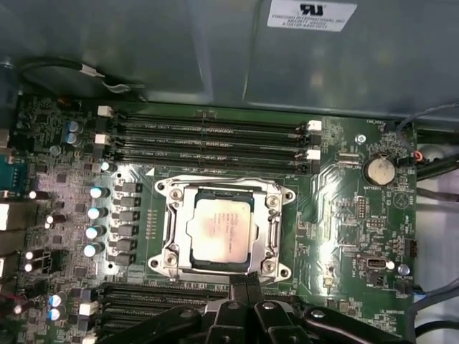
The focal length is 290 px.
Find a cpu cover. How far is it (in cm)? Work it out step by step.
Position in the image: (276, 225)
Endpoints: (165, 226), (280, 231)
Size in pixels = sqrt((280 - 165)^2 + (231 - 226)^2) = 115 px
Real size: about 8.2 cm
Depth = focal length * real size / size in pixels = 290 * 8.2 / 115 = 20.7 cm
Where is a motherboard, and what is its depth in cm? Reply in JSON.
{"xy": [344, 215], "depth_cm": 20.9}
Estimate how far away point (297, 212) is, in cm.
20.9
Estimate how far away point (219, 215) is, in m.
0.200
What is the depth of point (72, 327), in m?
0.201
